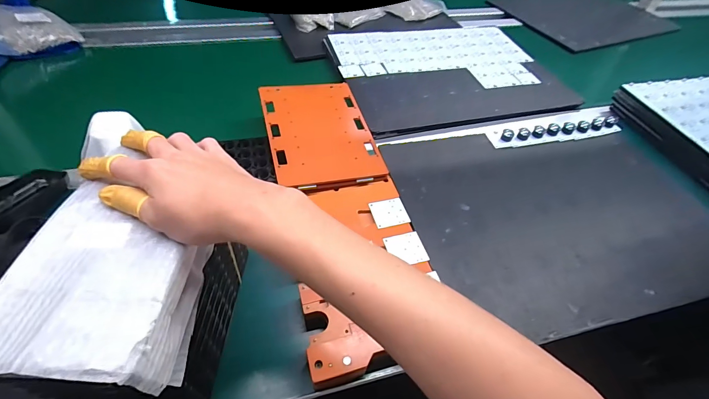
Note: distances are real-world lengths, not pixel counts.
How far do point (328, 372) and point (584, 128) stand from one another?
0.63m

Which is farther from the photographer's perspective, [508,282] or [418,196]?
[418,196]

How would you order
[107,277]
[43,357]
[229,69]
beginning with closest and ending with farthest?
1. [43,357]
2. [107,277]
3. [229,69]

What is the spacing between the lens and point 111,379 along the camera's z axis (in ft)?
0.63

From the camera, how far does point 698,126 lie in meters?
0.61

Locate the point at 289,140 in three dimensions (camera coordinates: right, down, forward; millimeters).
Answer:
(-98, -89, 508)

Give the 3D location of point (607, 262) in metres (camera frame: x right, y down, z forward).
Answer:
(0.351, 0.088, 0.470)

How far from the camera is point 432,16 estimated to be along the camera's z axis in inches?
36.69

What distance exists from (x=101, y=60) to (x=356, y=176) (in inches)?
28.01

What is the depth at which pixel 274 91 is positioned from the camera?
22.82 inches

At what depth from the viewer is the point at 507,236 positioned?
0.48 metres

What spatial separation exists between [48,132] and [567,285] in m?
1.16

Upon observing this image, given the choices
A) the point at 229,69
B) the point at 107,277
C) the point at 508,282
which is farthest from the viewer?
the point at 229,69

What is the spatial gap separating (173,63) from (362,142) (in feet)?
1.97

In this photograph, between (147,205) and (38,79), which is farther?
(38,79)

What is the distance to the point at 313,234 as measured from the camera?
0.716 ft

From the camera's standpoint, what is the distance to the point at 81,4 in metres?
0.96

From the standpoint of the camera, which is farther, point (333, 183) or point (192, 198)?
point (333, 183)

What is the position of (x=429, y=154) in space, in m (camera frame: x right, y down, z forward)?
(0.130, -0.079, 0.588)

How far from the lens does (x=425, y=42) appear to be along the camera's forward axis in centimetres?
81.6

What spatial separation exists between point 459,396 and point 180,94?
0.95 metres

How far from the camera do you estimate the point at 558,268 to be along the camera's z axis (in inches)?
17.75

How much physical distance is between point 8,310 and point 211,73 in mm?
764
